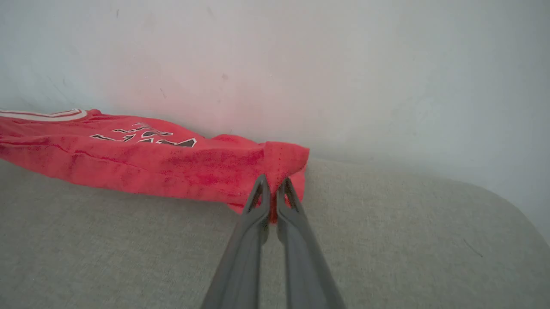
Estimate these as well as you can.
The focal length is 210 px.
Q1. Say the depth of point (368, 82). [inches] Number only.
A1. 11.3

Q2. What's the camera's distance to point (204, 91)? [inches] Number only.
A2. 13.7

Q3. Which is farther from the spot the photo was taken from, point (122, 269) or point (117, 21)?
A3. point (117, 21)

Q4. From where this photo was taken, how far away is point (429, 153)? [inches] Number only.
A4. 13.8

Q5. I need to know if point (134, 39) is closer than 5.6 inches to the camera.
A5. Nope.

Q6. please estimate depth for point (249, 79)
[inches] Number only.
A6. 12.5

